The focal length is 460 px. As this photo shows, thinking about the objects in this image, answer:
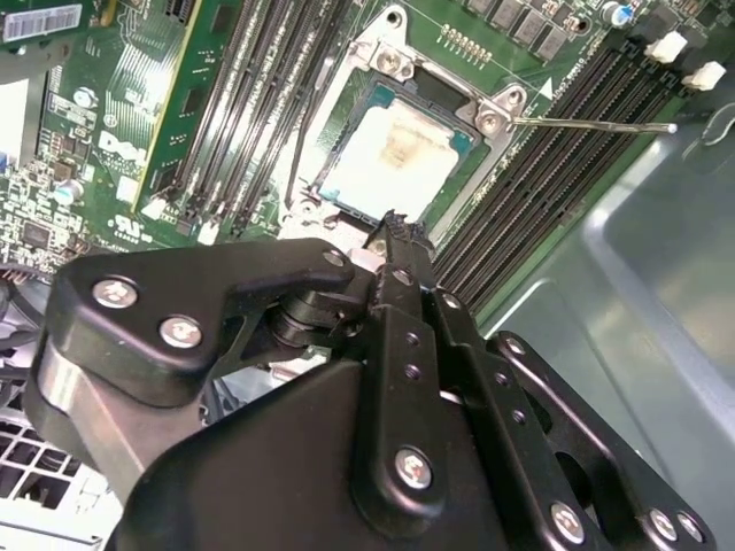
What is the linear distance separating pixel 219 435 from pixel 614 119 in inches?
7.49

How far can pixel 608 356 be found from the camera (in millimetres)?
171

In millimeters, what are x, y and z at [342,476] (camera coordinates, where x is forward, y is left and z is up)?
(64, 3, -29)

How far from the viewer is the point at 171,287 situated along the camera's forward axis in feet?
0.251

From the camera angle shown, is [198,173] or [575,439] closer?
[575,439]

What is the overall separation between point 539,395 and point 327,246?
63mm

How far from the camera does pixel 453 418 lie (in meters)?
0.087

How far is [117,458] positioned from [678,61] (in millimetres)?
199

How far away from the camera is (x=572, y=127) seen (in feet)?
0.603

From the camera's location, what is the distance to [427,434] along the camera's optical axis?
0.070m

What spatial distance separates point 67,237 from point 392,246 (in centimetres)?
16.6

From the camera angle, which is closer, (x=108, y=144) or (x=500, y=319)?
(x=108, y=144)

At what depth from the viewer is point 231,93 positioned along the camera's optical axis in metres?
0.176

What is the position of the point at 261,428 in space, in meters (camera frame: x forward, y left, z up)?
(0.065, 0.015, -0.022)

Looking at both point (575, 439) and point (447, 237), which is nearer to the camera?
point (575, 439)

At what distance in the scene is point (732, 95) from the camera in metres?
0.168

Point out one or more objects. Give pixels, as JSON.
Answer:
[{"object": "thin wire locking lever", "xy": [592, 124]}]

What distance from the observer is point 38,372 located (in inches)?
2.88
